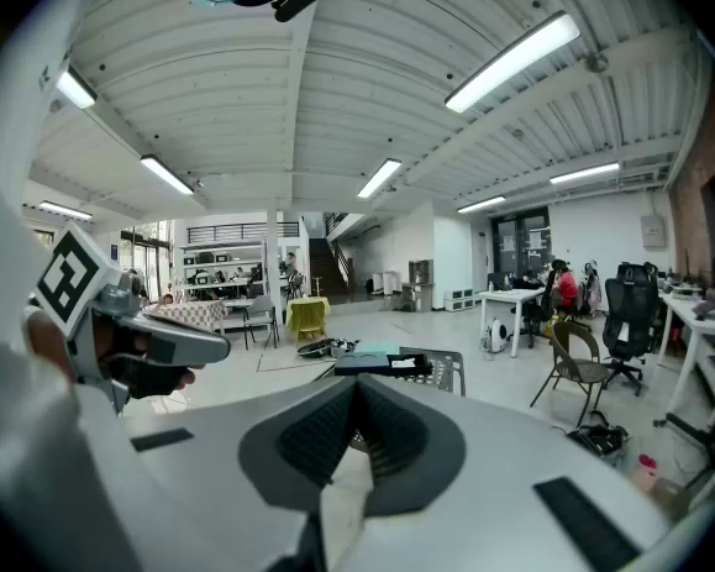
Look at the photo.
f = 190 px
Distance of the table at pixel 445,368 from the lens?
0.81m
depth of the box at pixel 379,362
0.80m
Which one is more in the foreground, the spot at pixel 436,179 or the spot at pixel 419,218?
The spot at pixel 436,179
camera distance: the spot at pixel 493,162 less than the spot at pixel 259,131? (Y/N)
N
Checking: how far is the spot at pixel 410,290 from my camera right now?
4.75m
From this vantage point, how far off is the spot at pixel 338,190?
3.79m
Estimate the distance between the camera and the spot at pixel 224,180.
2.66m
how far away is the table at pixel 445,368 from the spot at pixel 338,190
3.96m
